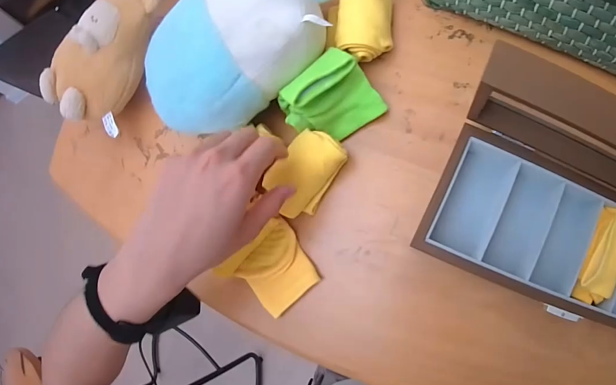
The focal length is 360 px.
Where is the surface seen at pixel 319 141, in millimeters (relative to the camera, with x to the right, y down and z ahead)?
(11, -47, 331)

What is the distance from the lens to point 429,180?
1.124ft

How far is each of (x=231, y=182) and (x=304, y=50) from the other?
150 millimetres

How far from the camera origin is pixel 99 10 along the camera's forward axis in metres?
0.396

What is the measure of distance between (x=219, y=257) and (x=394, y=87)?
0.245m

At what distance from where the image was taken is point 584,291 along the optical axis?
0.252 m

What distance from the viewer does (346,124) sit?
353 mm

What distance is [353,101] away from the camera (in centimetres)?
34.2

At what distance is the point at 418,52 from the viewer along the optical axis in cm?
35.5

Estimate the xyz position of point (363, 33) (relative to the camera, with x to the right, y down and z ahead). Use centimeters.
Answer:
(5.3, -16.1, 33.5)

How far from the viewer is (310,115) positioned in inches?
13.25

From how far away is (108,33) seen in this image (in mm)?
389

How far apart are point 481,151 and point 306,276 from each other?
20.5cm

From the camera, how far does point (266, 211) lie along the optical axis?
0.295 m

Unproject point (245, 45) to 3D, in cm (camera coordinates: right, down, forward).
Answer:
(-6.1, -12.9, 30.1)

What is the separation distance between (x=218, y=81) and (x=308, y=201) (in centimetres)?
14.2
